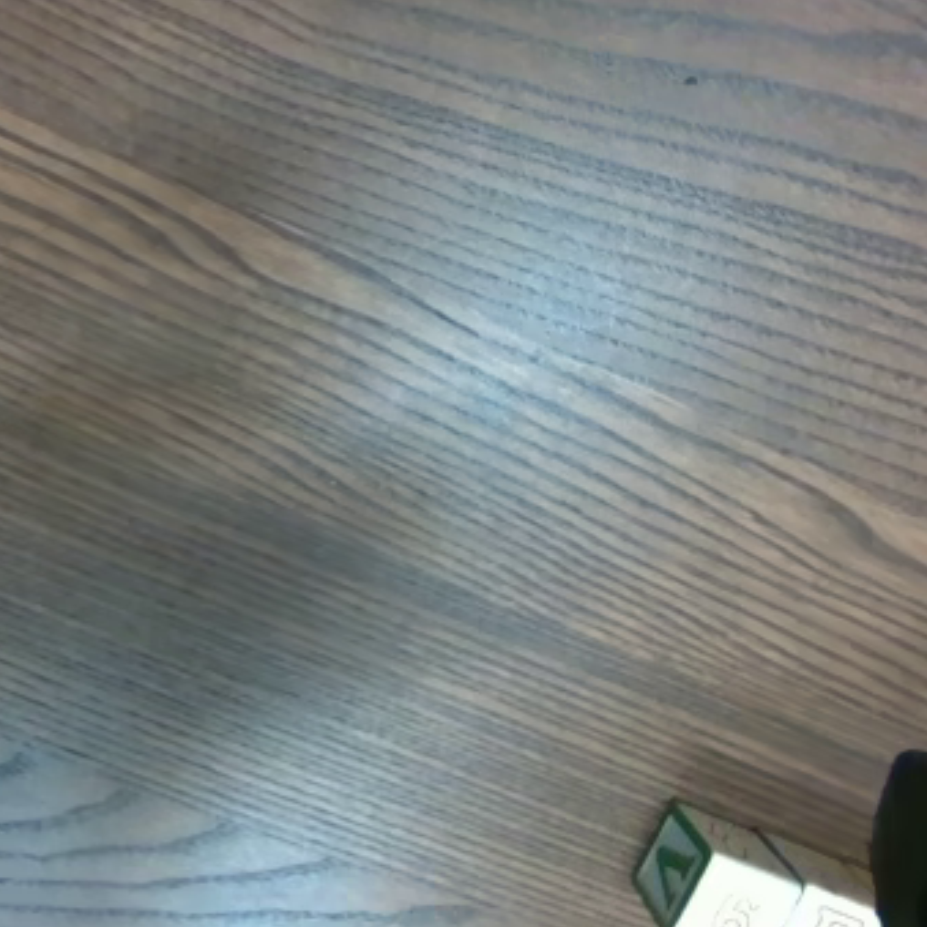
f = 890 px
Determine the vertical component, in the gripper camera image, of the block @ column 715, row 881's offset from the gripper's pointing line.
down 5.3 in
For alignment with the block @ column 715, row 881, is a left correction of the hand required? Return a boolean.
false
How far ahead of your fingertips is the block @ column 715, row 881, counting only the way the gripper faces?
about 4.0 in
